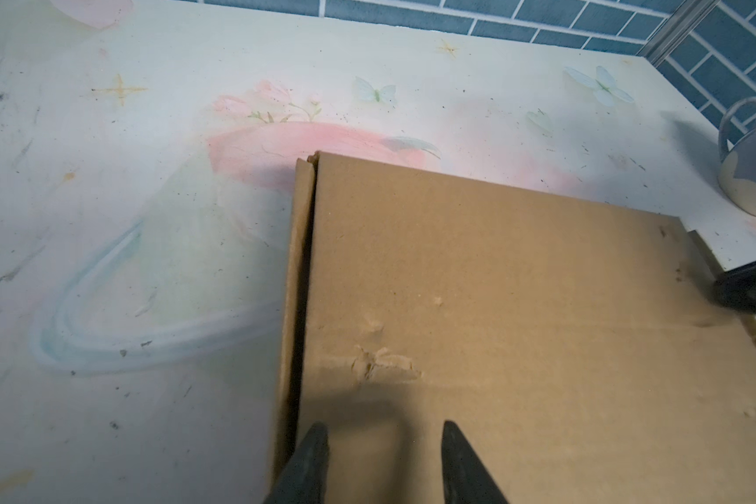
Input: How far apart are the jaw tips and the box located at (514, 312), in mm?
Output: approximately 92 millimeters
